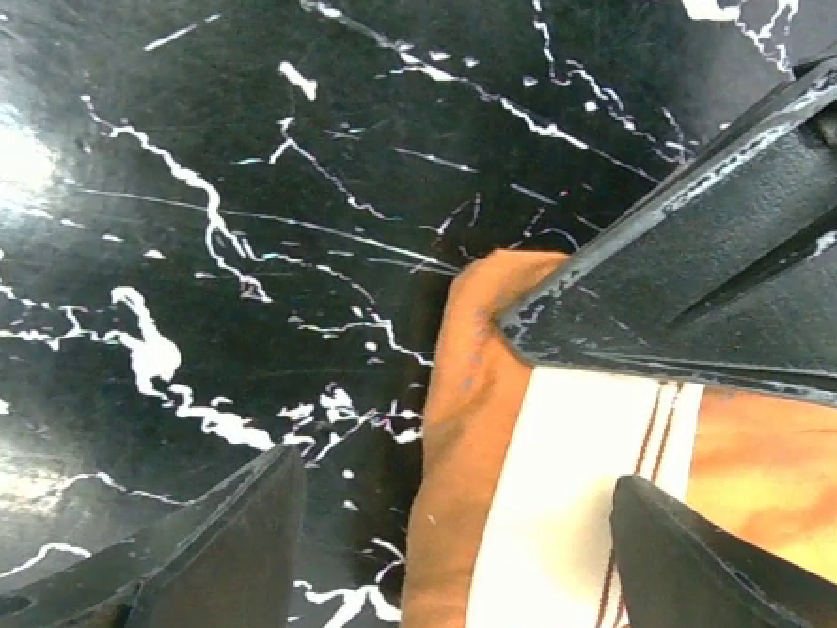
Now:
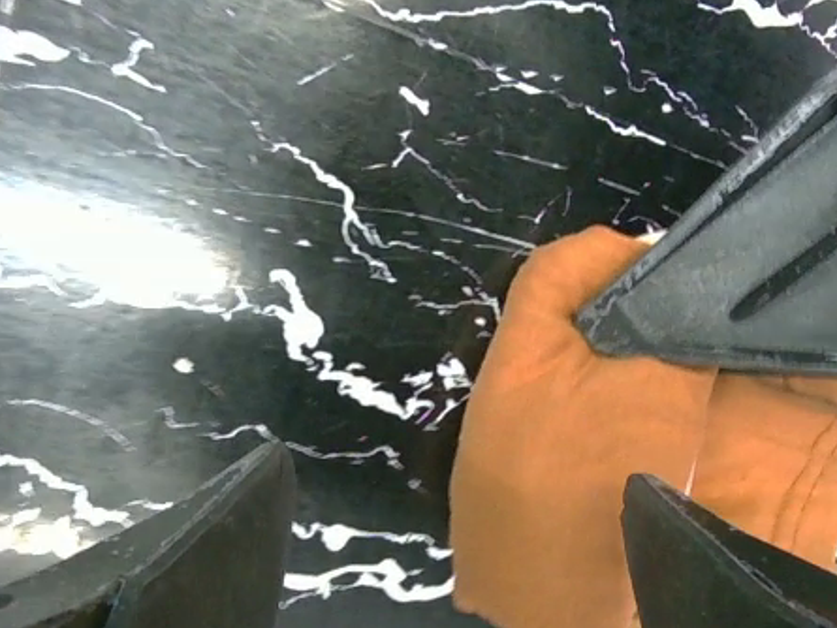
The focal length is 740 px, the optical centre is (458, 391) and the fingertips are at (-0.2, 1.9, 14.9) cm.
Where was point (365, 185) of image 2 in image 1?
[235, 184]
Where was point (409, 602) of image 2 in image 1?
out of view
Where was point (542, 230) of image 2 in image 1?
[446, 242]
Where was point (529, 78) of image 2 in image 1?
[439, 60]
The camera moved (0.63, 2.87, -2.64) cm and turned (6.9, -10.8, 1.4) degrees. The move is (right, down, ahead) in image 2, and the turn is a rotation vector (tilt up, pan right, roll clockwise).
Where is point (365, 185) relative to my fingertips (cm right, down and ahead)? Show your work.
In image 1: (235, 184)
Lens distortion: small
Without the rotation = (235, 184) rotated by (-6.9, 10.8, -1.4) degrees = (381, 287)
Shift in y = 287 - 185 = 102 px
Pixels from centre = 287 - 391 = -104 px
Depth = (focal length * move down - pixels from centre * move ahead) / shift = (740 * 2.87 - (-104) * (-2.64)) / 102 = (2123.8 - 274.56) / 102 = 1849.24 / 102 = 18.1 cm
Right of the camera = (x - centre x) * depth / focal length = (365 - 458) * 18.1 / 740 = -2.3 cm
Down from the camera = (y - centre y) * depth / focal length = (185 - 391) * 18.1 / 740 = -5.0 cm
From the fingertips = (right, down, depth) - fingertips = (-2.3, -5.0, 18.1) - (-0.2, 1.9, 14.9) = (-2.1, -6.9, 3.2) cm
Between the fingers? no
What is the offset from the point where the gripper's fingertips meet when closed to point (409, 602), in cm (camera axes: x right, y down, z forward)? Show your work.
In image 1: out of view, so can't triangulate
Estimated depth ~ 20.7 cm
Right of the camera = (x - centre x) * depth / focal length = (409 - 458) * 20.7 / 740 = -1.4 cm
Down from the camera = (y - centre y) * depth / focal length = (602 - 391) * 20.7 / 740 = 5.9 cm
From the fingertips = (right, down, depth) - fingertips = (-1.4, 5.9, 20.7) - (-0.2, 1.9, 14.9) = (-1.2, 4.0, 5.8) cm
Between the fingers? no
